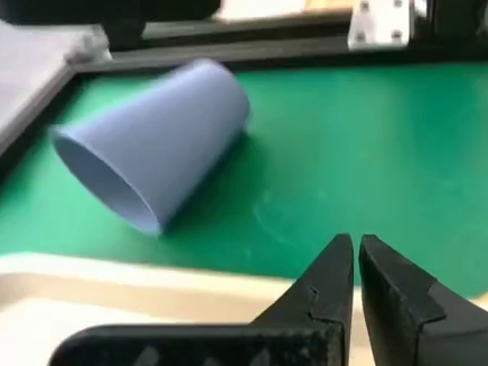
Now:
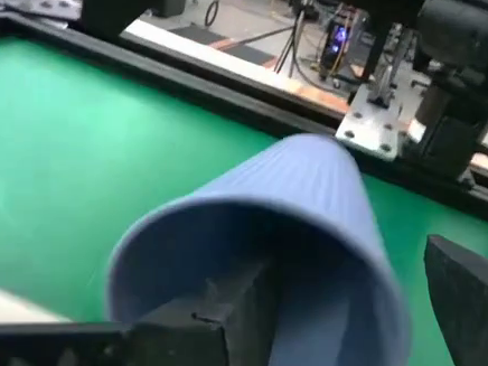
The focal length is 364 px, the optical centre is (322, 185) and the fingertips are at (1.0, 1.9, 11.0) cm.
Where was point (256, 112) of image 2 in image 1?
[272, 58]
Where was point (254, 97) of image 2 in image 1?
[266, 40]
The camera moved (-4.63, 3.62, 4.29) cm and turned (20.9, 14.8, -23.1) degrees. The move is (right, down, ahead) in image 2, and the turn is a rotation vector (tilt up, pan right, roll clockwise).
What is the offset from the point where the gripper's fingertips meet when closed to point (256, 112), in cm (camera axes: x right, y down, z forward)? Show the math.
Match in image 1: (272, 58)
Lens distortion: small
Corrected for the turn = (272, 58) rotated by (-20.9, -14.8, 23.1) degrees = (207, 162)
Parallax in y = 162 - 112 = 50 px
Pixels from centre = 162 - 185 = -23 px
Depth = (focal length * move down - pixels from centre * move ahead) / parallax = (364 * 3.62 - (-23) * 4.29) / 50 = (1317.68 - (-98.67)) / 50 = 1416.35 / 50 = 28.3 cm
Right of the camera = (x - centre x) * depth / focal length = (256 - 322) * 28.3 / 364 = -5.1 cm
Down from the camera = (y - centre y) * depth / focal length = (112 - 185) * 28.3 / 364 = -5.7 cm
Offset = (right, down, depth) - fingertips = (-5.1, -5.7, 28.3) - (1.0, 1.9, 11.0) = (-6.1, -7.6, 17.3) cm
If I closed now, would that point be between the fingertips? no
